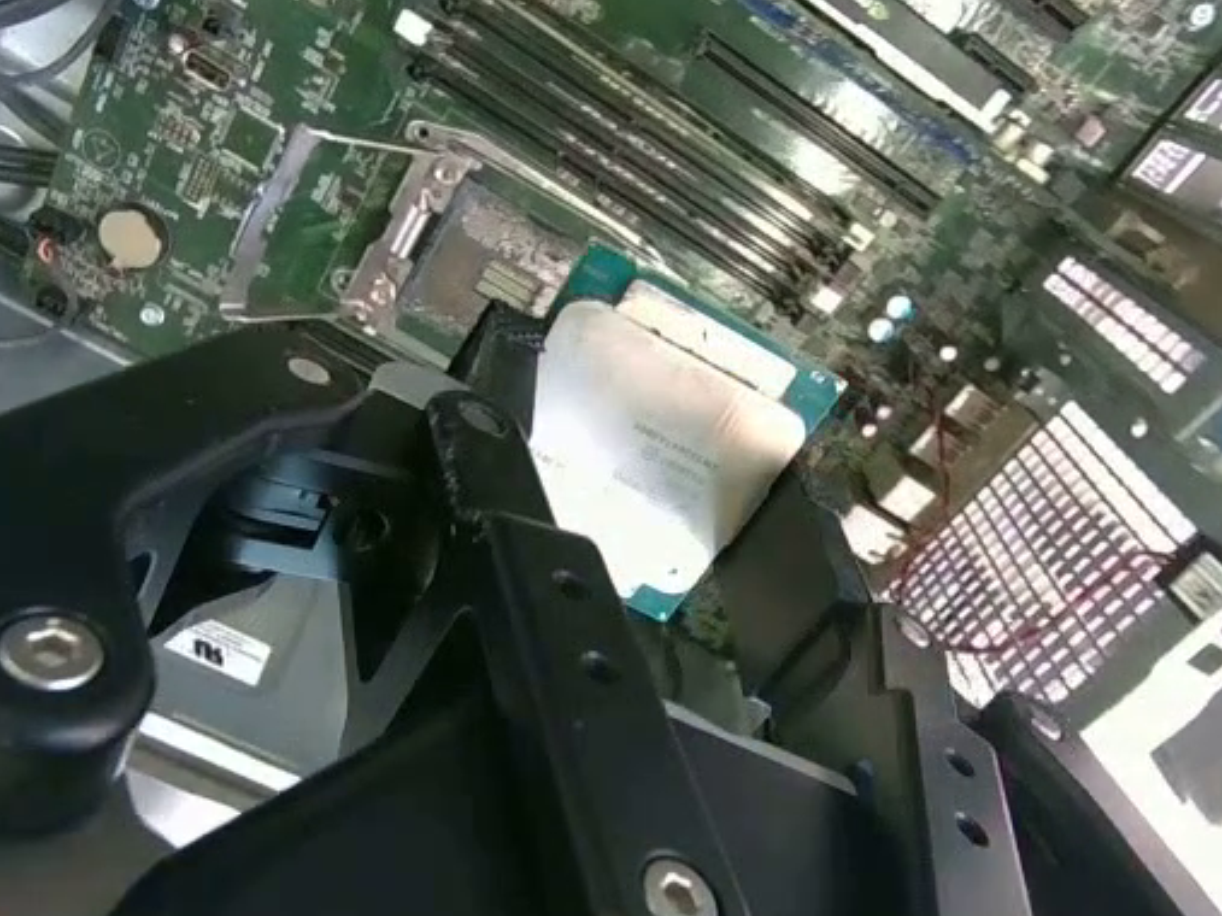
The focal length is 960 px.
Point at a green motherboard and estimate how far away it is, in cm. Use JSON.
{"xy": [820, 112], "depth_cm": 29.2}
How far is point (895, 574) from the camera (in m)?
0.336
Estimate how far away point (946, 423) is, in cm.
33.0
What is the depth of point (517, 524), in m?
0.094
